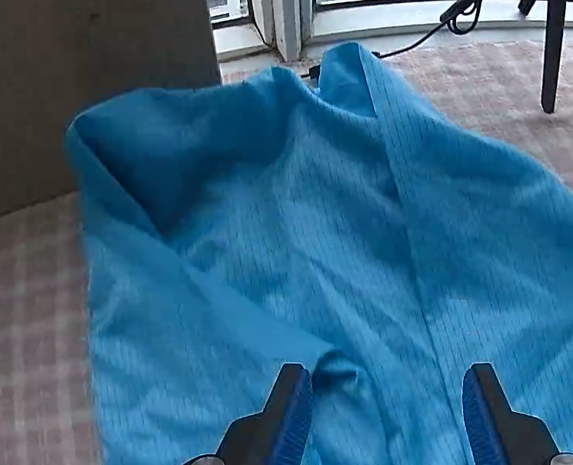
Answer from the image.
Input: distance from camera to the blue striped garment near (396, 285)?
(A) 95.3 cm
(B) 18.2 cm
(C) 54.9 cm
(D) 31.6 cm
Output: D
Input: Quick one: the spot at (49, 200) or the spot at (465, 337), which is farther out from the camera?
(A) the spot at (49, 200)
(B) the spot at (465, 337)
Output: A
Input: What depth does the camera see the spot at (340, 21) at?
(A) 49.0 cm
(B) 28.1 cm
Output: A
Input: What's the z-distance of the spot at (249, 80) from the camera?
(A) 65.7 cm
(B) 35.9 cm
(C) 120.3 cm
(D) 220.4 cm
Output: B
